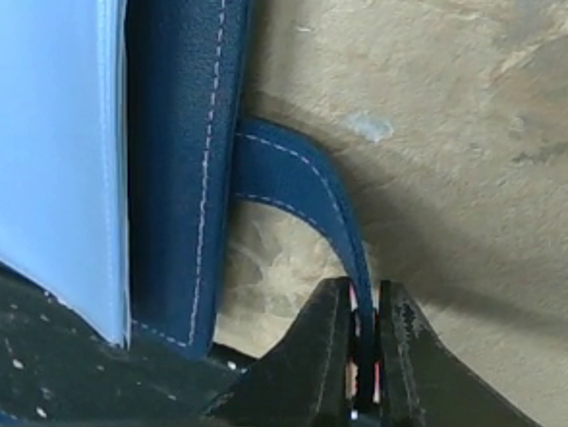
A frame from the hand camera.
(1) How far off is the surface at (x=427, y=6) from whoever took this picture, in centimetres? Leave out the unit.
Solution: 11.8
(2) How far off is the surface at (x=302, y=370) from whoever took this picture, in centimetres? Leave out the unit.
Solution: 9.8
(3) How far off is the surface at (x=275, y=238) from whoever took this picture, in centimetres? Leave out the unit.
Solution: 16.0
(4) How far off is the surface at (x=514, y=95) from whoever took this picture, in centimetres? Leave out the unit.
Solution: 12.0
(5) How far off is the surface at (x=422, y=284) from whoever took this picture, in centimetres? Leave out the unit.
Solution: 15.0
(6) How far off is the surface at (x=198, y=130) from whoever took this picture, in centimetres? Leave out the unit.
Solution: 13.6
